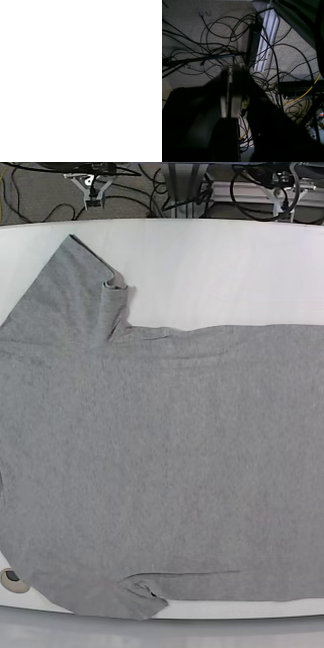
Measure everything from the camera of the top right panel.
please estimate depth for pixel (168, 14)
Use inches.
The depth is 22.5 in.

Estimate depth: pixel (228, 57). Use inches.
Its depth is about 28.8 in.

From where this photo was taken, how far away is pixel (196, 30), in inches?
Its depth is about 24.6 in.

Report the depth value at pixel (206, 25). Use inches.
Around 24.0 in.

Looking at this photo, is pixel (270, 79) or pixel (210, 63) farther from where the picture was taken?
Pixel (270, 79), by depth.

Please tell me the depth of pixel (274, 73) as seen from the camera. Use inches.
Close to 34.1 in.

